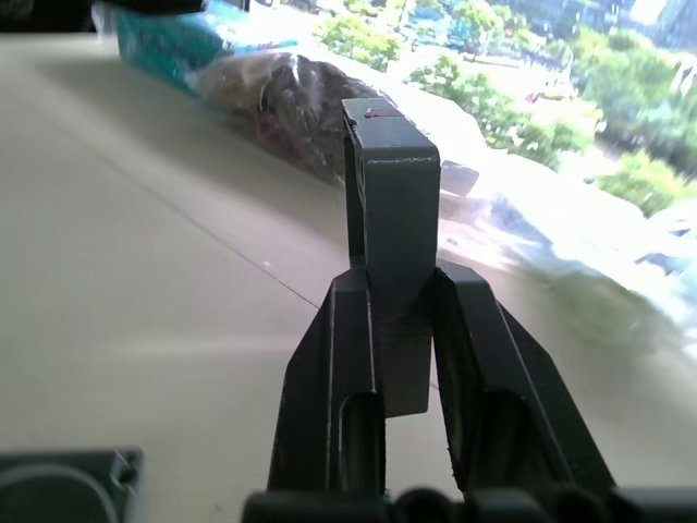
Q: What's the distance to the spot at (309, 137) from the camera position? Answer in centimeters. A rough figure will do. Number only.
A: 47
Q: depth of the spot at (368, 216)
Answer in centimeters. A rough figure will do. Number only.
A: 8
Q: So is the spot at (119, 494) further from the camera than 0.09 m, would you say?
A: yep
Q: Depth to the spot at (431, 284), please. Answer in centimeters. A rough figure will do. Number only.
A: 9
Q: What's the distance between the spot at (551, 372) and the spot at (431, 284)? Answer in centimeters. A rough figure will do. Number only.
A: 3
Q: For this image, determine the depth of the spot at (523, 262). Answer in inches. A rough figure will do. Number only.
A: 18
